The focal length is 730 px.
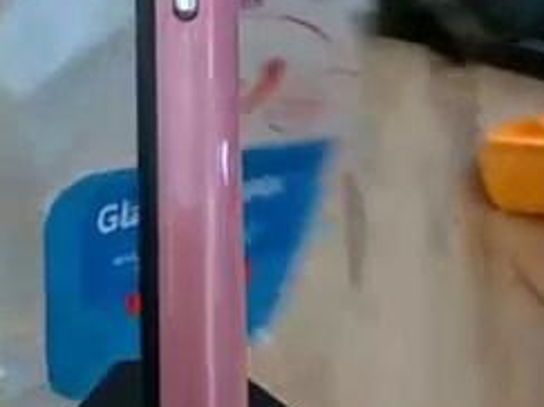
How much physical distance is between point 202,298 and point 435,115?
427mm

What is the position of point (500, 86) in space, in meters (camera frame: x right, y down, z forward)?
(0.150, -0.078, 0.549)

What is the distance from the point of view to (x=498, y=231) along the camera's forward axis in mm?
378

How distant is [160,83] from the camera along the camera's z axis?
0.073m

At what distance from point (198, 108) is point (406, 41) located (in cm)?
52.8

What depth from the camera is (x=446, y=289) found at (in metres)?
0.323

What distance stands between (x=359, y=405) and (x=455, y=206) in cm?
16.0

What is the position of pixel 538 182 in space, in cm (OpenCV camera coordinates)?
(12.6, -0.9, 39.2)

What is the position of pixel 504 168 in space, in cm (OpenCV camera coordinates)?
(11.1, -1.6, 39.4)

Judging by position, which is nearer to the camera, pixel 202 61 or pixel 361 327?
pixel 202 61

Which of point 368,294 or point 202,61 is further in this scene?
point 368,294

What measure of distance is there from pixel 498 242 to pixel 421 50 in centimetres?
24.1

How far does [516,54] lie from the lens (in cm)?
58.3

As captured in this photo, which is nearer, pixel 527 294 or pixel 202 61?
pixel 202 61

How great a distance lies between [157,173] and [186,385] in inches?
0.82

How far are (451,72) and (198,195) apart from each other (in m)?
0.499

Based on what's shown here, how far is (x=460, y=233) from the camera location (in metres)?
0.366

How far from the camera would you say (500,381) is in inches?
11.20

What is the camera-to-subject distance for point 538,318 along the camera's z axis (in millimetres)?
325

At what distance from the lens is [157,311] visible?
6.9cm

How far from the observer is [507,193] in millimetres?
395
